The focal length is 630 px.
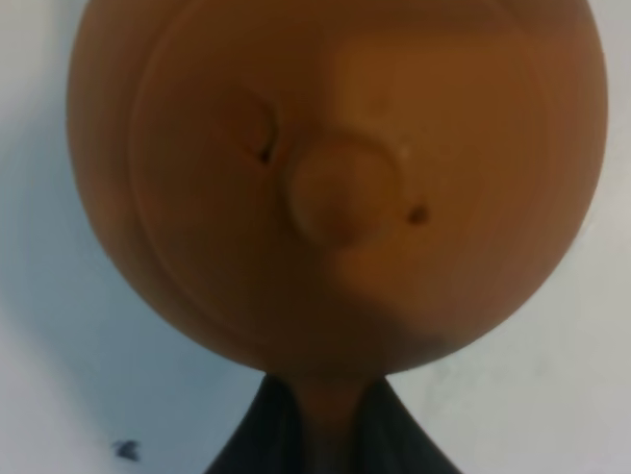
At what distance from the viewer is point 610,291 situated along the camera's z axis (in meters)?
0.182

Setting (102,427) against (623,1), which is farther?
(102,427)

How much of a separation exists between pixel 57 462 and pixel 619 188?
218mm

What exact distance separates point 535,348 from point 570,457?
3.8 cm

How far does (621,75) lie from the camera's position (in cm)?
16.5

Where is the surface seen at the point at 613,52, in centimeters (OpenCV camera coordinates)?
(7.6, -4.7, 16.3)

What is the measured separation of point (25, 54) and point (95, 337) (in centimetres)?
9.6

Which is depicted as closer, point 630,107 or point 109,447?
point 630,107

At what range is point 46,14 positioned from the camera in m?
0.186

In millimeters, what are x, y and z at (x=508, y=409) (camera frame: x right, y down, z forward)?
(60, 54, 199)

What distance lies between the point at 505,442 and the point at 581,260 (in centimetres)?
6.4

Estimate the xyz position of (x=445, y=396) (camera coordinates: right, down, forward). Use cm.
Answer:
(4.1, 5.0, 20.2)

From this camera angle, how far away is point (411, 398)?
20.4 cm

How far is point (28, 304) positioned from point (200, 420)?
73mm

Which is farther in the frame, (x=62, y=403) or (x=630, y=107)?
(x=62, y=403)

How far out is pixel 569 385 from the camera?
0.193 meters

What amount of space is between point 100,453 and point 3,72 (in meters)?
0.140

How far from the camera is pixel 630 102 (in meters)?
0.166

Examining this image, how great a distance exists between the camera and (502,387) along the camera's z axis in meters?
0.198

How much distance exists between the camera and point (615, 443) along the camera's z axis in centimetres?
19.5

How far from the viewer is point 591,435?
0.644 feet
